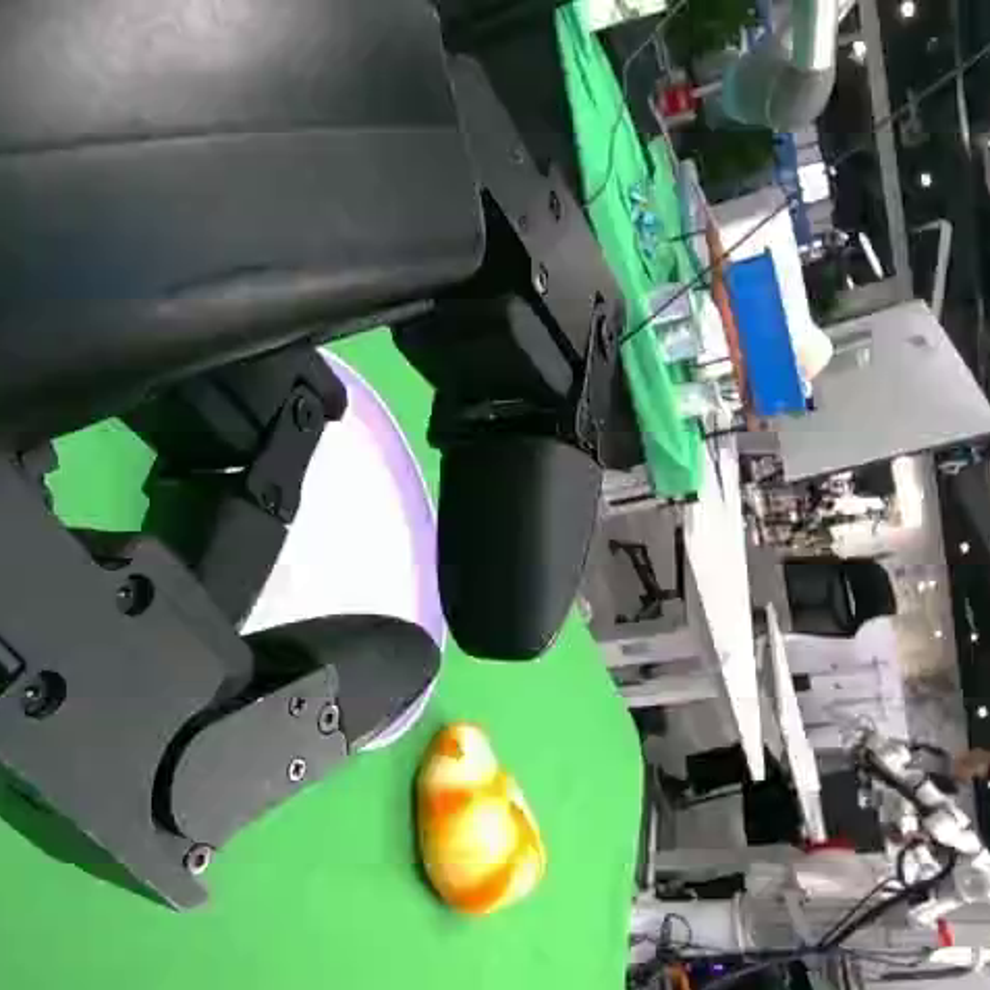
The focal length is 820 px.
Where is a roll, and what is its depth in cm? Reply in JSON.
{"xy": [476, 825], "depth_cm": 44.4}
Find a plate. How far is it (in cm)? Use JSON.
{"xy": [370, 511], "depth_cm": 45.6}
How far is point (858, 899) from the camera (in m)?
2.47
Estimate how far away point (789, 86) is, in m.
1.49
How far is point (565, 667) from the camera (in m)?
0.73
